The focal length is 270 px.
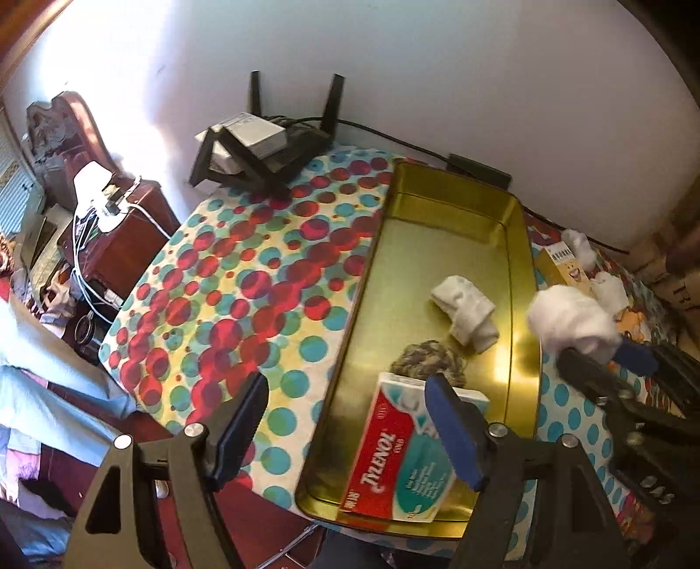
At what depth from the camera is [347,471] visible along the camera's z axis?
180mm

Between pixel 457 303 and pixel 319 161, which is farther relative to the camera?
pixel 319 161

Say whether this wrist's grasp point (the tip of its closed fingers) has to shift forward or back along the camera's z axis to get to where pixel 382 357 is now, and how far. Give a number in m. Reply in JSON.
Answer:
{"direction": "forward", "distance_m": 0.092}

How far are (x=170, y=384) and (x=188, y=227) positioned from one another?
0.191 metres

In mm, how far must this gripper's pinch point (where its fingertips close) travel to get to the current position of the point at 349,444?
101

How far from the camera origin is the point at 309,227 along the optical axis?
289 mm

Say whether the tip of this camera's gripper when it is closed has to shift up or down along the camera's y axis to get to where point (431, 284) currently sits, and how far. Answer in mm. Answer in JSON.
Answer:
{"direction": "up", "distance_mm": 49}

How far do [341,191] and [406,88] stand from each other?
0.165 meters

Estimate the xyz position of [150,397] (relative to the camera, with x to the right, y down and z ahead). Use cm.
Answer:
(-18.7, 9.4, 19.2)

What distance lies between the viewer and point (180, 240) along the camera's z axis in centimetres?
27.6

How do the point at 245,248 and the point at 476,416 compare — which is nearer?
the point at 476,416

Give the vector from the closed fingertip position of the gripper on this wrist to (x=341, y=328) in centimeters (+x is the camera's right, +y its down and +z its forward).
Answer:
(-0.4, -0.8, 10.6)

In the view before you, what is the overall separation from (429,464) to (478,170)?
38.6 cm

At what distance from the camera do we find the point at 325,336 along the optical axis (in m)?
0.233

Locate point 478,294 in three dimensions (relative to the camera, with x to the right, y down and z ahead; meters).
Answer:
(0.112, -0.003, 0.207)

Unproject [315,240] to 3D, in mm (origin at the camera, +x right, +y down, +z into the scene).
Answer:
(-33, -63, 281)

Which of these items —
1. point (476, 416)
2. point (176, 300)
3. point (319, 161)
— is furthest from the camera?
point (319, 161)

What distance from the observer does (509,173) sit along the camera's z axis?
0.320 metres

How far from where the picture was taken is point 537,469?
0.053 meters

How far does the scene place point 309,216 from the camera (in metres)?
0.296

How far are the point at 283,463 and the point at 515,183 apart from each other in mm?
461

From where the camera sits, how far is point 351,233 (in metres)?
0.287

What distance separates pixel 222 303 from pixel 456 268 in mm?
239

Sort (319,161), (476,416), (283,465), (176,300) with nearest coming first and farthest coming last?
(476,416), (283,465), (176,300), (319,161)

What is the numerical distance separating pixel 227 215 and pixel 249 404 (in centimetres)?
27.3

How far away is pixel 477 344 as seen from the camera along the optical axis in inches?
8.55
